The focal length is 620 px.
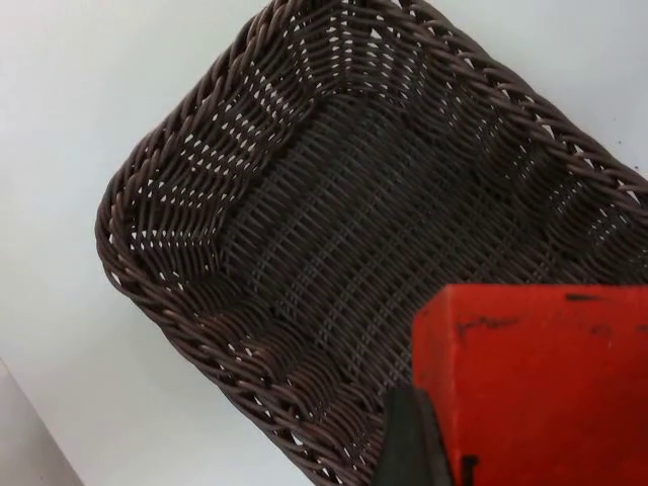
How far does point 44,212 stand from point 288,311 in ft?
0.52

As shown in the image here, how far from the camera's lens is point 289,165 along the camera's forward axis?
0.34 metres

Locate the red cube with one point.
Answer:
[543,380]

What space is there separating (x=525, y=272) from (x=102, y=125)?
0.25 metres

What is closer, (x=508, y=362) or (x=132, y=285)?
(x=508, y=362)

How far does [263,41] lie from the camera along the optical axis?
0.29 m

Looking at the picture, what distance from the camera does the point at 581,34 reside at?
33.7 cm

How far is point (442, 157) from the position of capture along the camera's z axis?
0.33m

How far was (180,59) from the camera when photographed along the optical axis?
0.36 m

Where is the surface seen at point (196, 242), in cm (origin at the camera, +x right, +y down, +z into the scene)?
(-6.8, -1.0, 33.3)

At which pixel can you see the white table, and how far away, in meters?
(91,82), 0.370 meters

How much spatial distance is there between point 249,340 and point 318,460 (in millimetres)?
67

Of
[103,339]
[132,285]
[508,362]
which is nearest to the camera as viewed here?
[508,362]

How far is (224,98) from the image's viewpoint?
298 millimetres

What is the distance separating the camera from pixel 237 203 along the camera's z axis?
340 millimetres

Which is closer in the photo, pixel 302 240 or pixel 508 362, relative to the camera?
pixel 508 362

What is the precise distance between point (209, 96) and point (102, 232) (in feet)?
0.27

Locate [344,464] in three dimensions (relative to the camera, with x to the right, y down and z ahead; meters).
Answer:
(0.010, 0.091, 0.276)

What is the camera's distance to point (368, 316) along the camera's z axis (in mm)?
328
